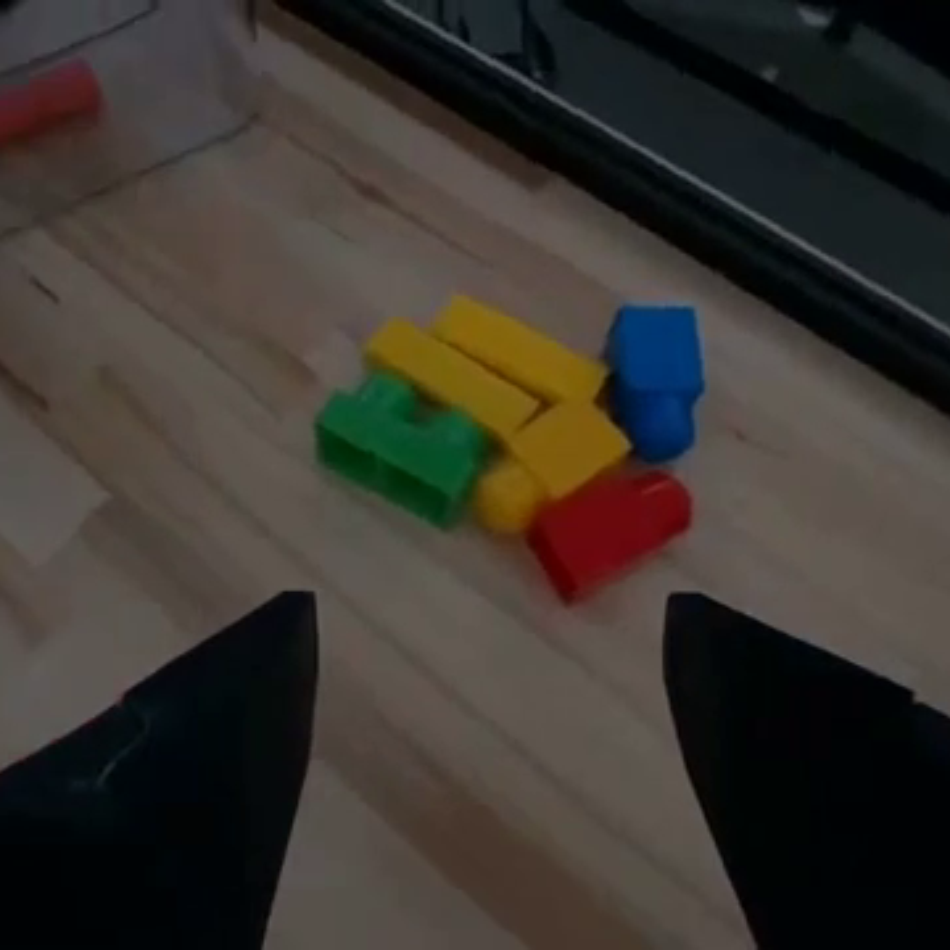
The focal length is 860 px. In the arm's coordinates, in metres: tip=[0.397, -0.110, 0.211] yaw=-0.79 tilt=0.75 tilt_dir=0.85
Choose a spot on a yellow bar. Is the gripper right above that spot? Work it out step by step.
Yellow bar: at (558, 373)
Spot straight below the gripper: (484, 762)
Error right in the picture ≈ 0.035 m
Error up in the picture ≈ 0.153 m
Picture right, in the arm's axes = (cos(yaw), sin(yaw)) = (cos(-0.79), sin(-0.79)) = (0.704, -0.710)
Picture up, in the arm's axes = (-sin(yaw), cos(yaw)) = (0.710, 0.704)
Move = error right × picture right + error up × picture up = 0.035 × (0.704, -0.710) + 0.153 × (0.710, 0.704) = (0.133, 0.083) m
New position = tip + move = (0.397, -0.110) + (0.133, 0.083) = (0.530, -0.027) m
Length of the move = √(0.133² + 0.083²) = 0.157 m
Lined up (within 0.02 m)? 0.157 ≥ 0.02, so no
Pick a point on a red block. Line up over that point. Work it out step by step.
Red block: at (624, 515)
Spot straight below the gripper: (484, 762)
Error right in the picture ≈ 0.054 m
Error up in the picture ≈ 0.084 m
Picture right, in the arm's axes = (cos(yaw), sin(yaw)) = (cos(-0.79), sin(-0.79)) = (0.704, -0.710)
Picture up, in the arm's axes = (-sin(yaw), cos(yaw)) = (0.710, 0.704)
Move = error right × picture right + error up × picture up = 0.054 × (0.704, -0.710) + 0.084 × (0.710, 0.704) = (0.098, 0.021) m
New position = tip + move = (0.397, -0.110) + (0.098, 0.021) = (0.495, -0.089) m
Length of the move = √(0.098² + 0.021²) = 0.100 m
Lined up before the move (within 0.02 m)? 0.100 ≥ 0.02, so no
